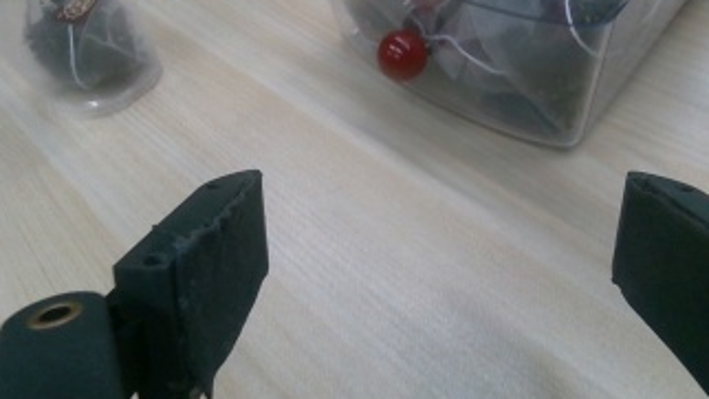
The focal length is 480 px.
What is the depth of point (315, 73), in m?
0.21
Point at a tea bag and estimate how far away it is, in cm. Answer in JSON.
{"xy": [78, 25], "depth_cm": 18.1}
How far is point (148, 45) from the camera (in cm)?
20.9
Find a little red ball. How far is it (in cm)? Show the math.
Pixel: (401, 56)
Endpoints: (385, 36), (420, 71)
Size in pixels = √((420 - 385)² + (71 - 36)²) = 49 px
Actual size ≈ 1.6 cm
Depth = focal length · actual size / size in pixels = 480 · 1.6 / 49 = 15.7 cm
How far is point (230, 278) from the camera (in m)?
0.08
